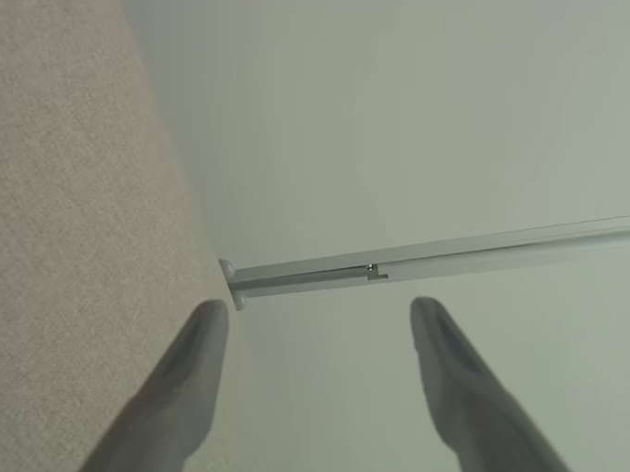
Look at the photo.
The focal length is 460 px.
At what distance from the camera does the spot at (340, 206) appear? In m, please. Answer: 0.726 m, roughly.
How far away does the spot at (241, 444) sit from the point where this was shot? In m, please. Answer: 0.355 m or so.
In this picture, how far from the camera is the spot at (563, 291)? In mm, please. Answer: Maybe 743 mm.
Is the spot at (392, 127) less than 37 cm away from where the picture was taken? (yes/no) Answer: No
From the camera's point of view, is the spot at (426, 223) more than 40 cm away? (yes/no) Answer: Yes
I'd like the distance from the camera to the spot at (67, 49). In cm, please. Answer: Its depth is about 22.8 cm.
